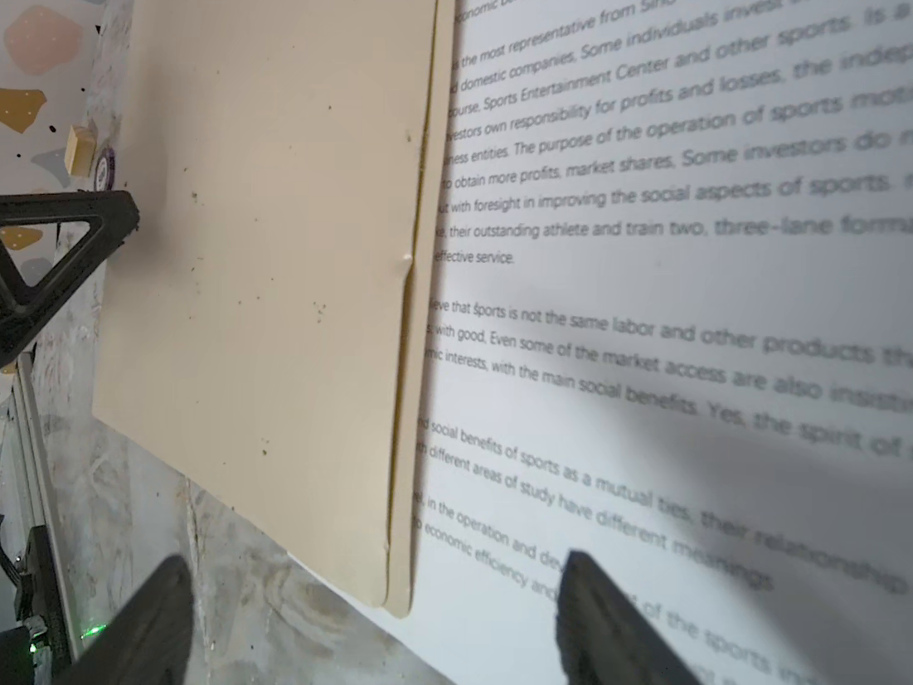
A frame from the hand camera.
Q: How far off are the gripper fingertips from the printed sheet near (799, 204) (mm)? Tell me briefly.
A: The printed sheet near (799, 204) sits 94 mm from the gripper's fingertips.
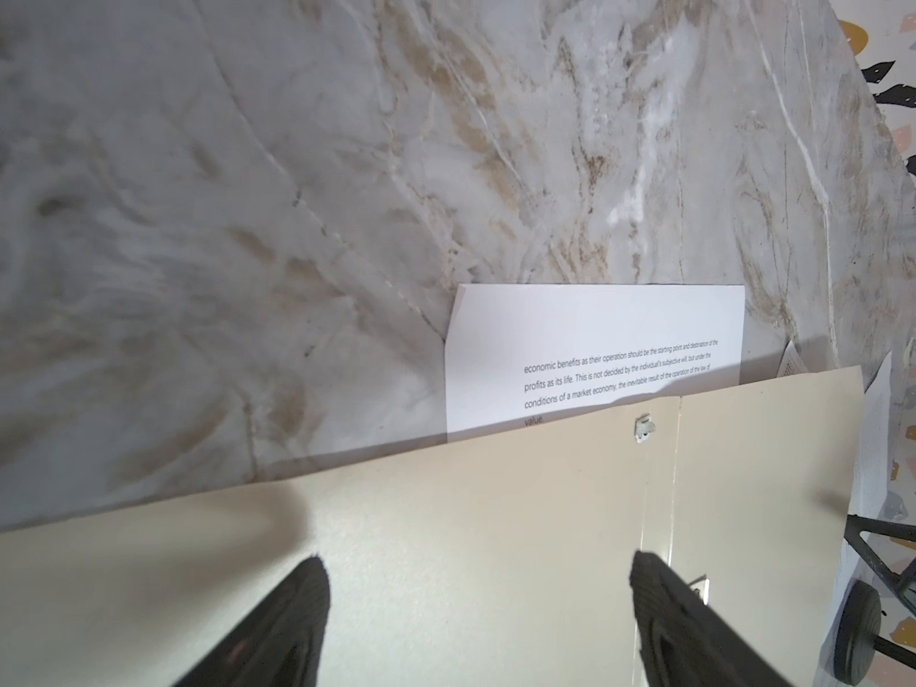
Q: How far off are the gripper fingertips from the printed text sheet near (592, 332) (mm)? Tell me briefly.
A: The printed text sheet near (592, 332) sits 106 mm from the gripper's fingertips.
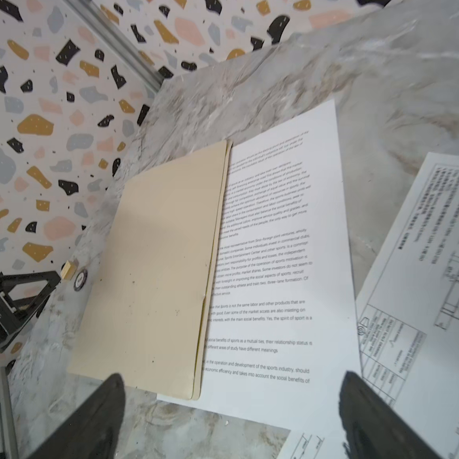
Q: How far off are the gripper fingertips from the printed text sheet near (273, 254) (mm)? Tell me briefly.
A: The printed text sheet near (273, 254) sits 177 mm from the gripper's fingertips.
